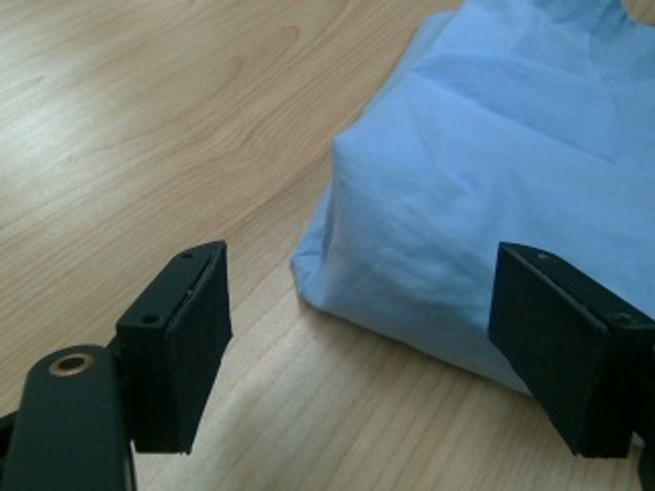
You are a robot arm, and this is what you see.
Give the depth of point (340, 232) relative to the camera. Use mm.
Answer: ~120 mm.
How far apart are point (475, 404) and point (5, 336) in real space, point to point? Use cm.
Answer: ~14.4 cm.
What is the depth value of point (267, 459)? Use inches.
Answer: ~4.7 in.
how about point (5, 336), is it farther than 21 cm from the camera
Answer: Nope.
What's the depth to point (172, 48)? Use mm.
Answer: ~228 mm.
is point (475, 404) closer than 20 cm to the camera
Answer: Yep.
